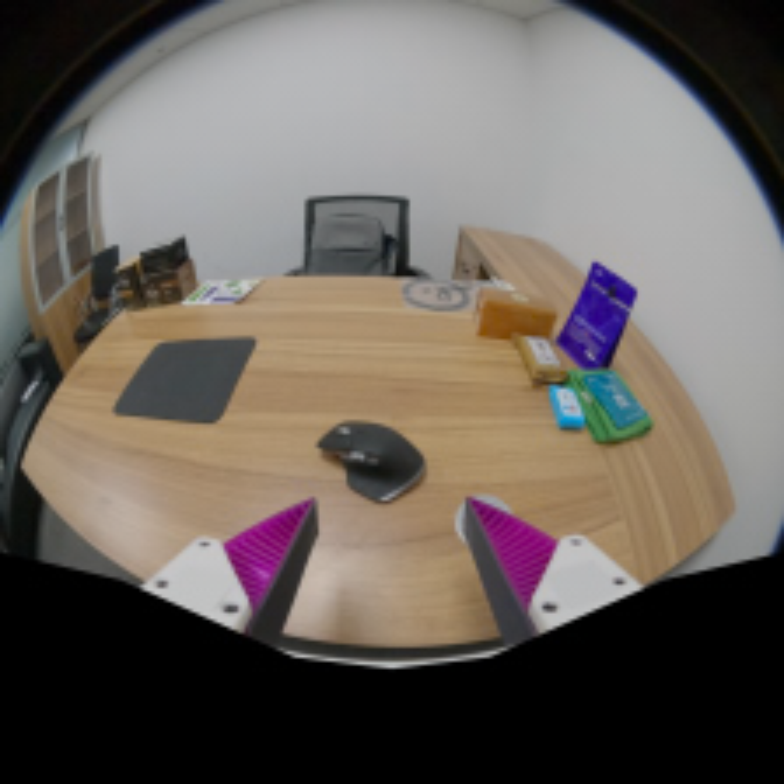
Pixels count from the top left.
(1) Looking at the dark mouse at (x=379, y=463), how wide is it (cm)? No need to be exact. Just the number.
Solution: 11
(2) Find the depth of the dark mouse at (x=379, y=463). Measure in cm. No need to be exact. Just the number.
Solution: 31
